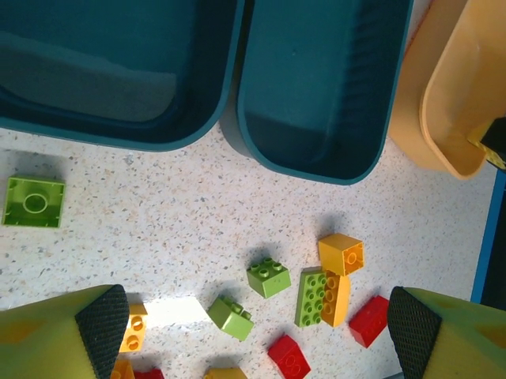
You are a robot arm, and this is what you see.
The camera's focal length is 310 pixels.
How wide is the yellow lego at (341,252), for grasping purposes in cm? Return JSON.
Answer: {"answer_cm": 4.7}
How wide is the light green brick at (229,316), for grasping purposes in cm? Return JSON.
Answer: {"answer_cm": 2.7}
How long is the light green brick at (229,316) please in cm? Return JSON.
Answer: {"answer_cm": 4.2}
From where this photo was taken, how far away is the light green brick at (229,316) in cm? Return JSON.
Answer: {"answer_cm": 27.6}
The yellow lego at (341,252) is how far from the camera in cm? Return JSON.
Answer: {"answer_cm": 32.4}
